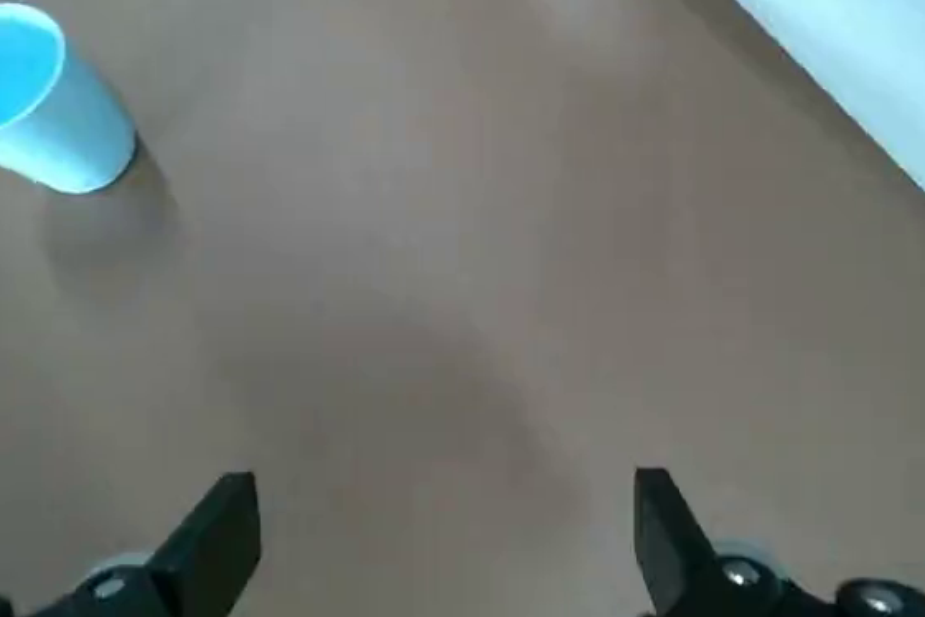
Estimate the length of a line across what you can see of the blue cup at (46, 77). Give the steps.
Physical size: about 8.9 cm
Edges: (46, 15), (46, 185)
Apparent size = 185 - 15 = 170 px
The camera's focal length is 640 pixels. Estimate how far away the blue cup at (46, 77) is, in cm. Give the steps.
Depth = focal length * physical size / apparent size = 640 * 8.9 / 170 = 33.5 cm
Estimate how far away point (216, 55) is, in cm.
40.2
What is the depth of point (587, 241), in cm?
34.8
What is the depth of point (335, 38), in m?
0.402
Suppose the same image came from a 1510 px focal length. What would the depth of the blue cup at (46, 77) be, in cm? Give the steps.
Depth = focal length * physical size / apparent size = 1510 * 8.9 / 170 = 79.1 cm
